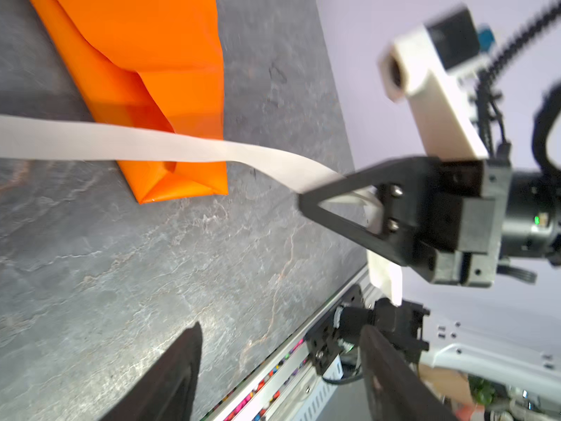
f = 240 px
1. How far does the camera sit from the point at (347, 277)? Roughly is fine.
51 centimetres.
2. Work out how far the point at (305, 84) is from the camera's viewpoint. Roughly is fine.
51 centimetres.
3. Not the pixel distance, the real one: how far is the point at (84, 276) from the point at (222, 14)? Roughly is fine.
38 centimetres.
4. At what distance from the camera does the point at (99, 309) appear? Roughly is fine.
21 centimetres.
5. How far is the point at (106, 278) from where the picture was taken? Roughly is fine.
21 centimetres.
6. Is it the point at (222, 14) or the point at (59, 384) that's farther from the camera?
The point at (222, 14).
